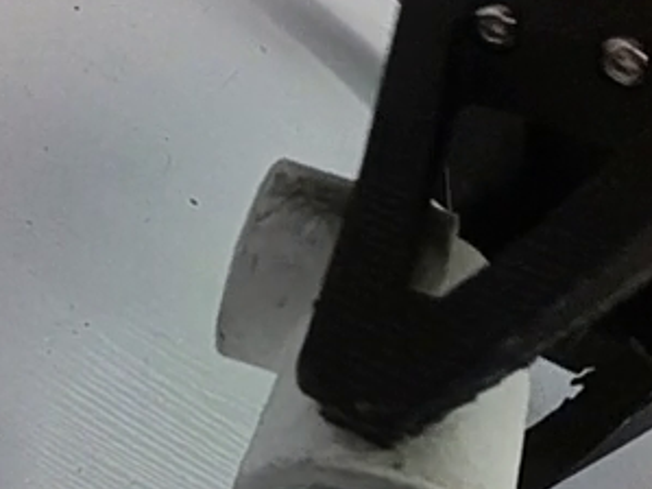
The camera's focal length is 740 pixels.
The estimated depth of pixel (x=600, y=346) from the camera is 132 mm.
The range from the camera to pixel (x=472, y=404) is 87 mm.
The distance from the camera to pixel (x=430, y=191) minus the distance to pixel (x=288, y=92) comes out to -438 mm.
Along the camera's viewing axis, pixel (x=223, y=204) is 444 mm out.
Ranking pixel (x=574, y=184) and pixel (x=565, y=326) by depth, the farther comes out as pixel (x=574, y=184).
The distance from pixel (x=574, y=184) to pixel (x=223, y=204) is 321 mm.
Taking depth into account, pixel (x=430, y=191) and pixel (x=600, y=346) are 58 mm apart.
